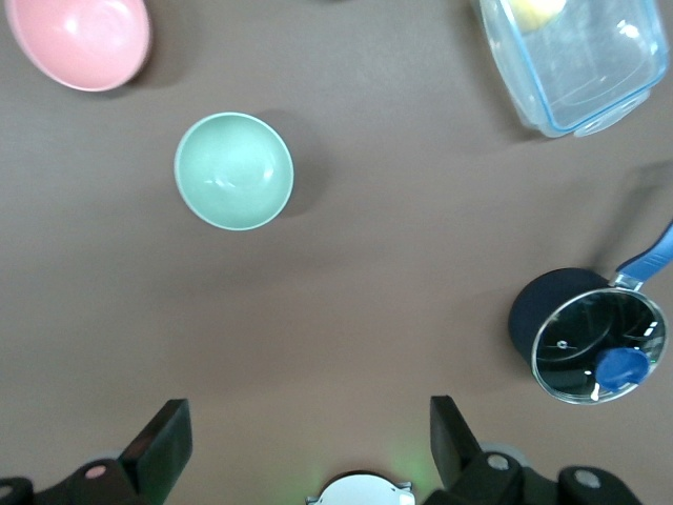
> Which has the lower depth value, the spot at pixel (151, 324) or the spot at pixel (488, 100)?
That's the spot at pixel (488, 100).
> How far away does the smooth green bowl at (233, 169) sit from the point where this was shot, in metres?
Maybe 0.513 m.
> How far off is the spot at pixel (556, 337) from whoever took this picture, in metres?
Depth: 0.534 m.
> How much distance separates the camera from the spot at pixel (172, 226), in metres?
About 0.543 m from the camera.
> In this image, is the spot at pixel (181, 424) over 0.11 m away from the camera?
yes
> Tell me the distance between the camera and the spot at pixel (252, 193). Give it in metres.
About 0.523 m from the camera.
